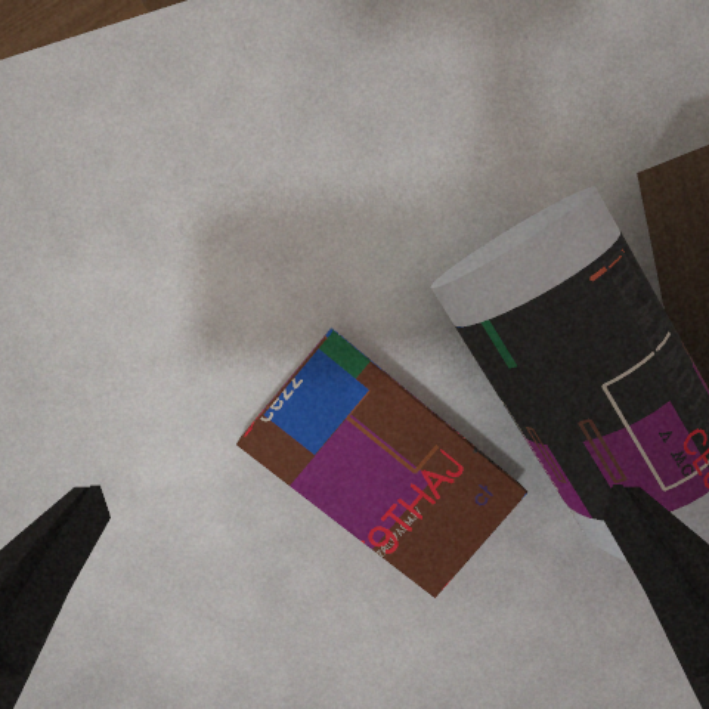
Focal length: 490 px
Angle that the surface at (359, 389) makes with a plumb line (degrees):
90°
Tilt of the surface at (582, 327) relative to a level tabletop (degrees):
10°
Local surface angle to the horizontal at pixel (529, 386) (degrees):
54°
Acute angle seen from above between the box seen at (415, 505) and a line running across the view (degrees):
40°
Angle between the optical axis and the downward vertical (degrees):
8°
